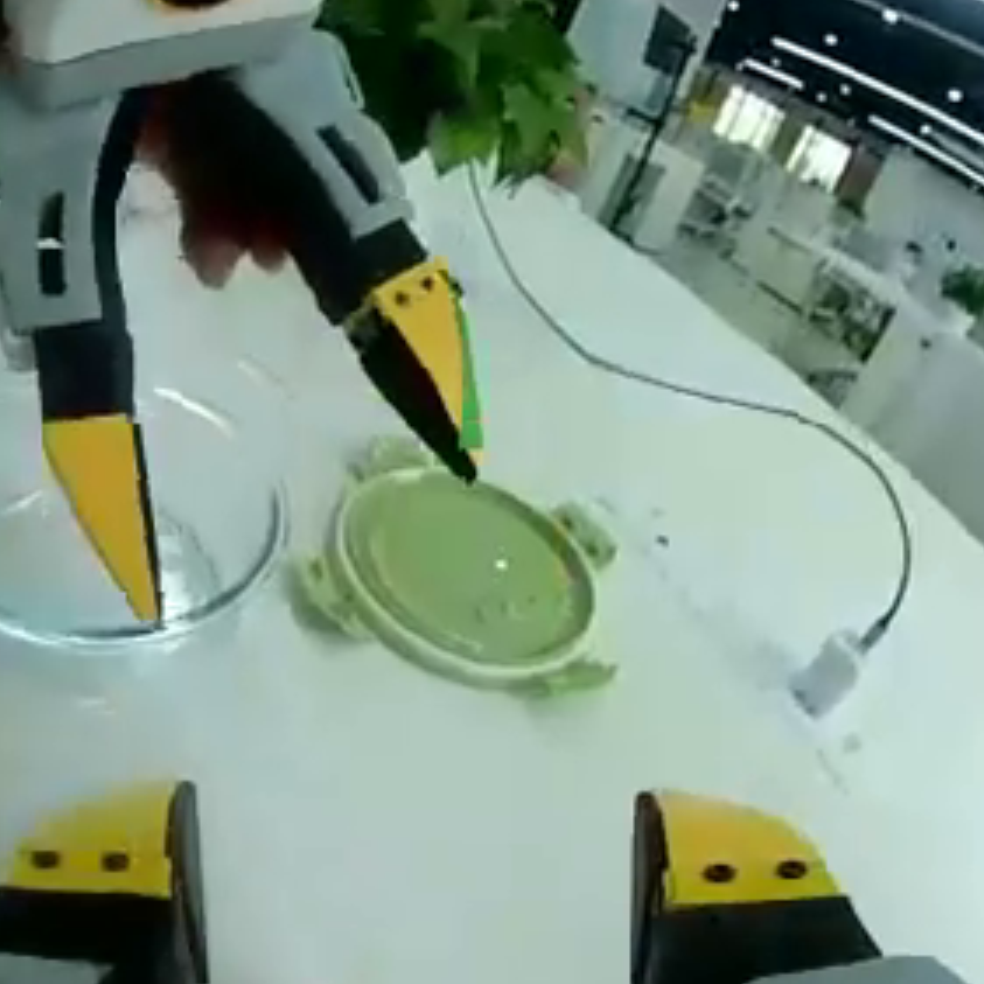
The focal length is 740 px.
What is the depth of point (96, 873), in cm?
7.3
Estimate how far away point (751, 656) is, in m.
0.447
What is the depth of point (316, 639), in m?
0.342
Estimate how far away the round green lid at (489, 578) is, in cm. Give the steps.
Physical size ≈ 15.4 cm
Edges: (349, 508), (587, 627)
Apparent size = √((587 − 349)² + (627 − 508)²) = 266 px
Distance from the camera = focal length × physical size / apparent size = 740 × 15.4 / 266 = 42.8 cm
